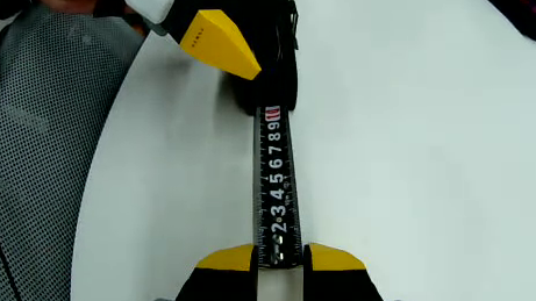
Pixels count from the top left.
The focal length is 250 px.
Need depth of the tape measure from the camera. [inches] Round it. ~5 in.
